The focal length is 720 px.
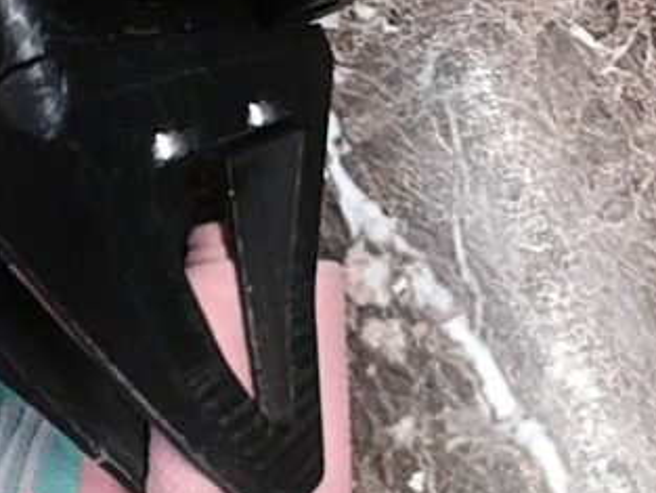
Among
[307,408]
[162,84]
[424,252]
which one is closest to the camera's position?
[162,84]

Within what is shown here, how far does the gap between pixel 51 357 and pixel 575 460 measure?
4.24 inches

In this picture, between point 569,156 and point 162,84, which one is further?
point 569,156

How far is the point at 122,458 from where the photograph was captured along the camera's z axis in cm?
11.5

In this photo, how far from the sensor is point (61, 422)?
0.112 metres

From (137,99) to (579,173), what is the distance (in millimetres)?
114

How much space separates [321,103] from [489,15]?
0.078 metres

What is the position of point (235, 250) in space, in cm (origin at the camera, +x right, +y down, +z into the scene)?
(-1.5, 0.1, 11.7)

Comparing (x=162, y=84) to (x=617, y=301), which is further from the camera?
(x=617, y=301)

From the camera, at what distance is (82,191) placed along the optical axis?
0.249 ft

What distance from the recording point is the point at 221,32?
0.312ft

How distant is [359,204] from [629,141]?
0.068 m

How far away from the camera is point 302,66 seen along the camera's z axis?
0.367 ft

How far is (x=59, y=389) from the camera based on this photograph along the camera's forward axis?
0.361ft

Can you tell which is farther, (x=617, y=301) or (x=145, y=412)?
(x=617, y=301)

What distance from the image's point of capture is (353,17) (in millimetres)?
172

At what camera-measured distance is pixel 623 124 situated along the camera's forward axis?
0.164 meters

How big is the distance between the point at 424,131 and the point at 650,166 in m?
0.056

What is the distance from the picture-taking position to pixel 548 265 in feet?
0.510

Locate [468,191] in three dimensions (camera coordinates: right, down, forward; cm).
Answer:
(3.2, -1.2, 16.0)

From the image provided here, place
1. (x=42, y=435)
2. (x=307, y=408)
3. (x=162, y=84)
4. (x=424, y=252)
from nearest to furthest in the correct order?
(x=162, y=84), (x=307, y=408), (x=42, y=435), (x=424, y=252)

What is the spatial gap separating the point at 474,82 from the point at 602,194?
4.0cm

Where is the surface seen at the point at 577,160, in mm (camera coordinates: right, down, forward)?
(59, -20, 162)
